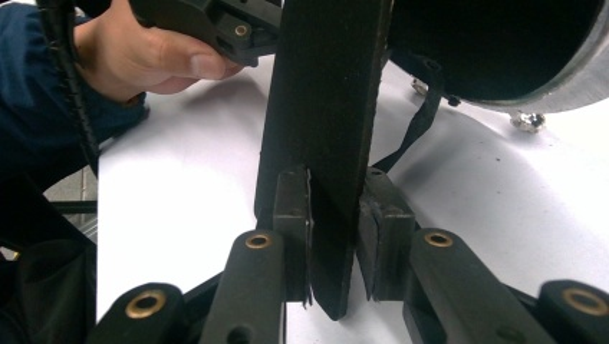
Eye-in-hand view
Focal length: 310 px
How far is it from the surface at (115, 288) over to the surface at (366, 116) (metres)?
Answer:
0.169 m
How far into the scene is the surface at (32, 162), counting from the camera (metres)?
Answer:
0.269 m
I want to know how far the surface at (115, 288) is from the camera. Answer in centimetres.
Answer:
17.0 cm
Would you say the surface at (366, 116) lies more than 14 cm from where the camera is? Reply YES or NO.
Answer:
NO
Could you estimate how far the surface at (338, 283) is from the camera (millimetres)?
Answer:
91 mm
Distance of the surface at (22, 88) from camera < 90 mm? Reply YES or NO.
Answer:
NO
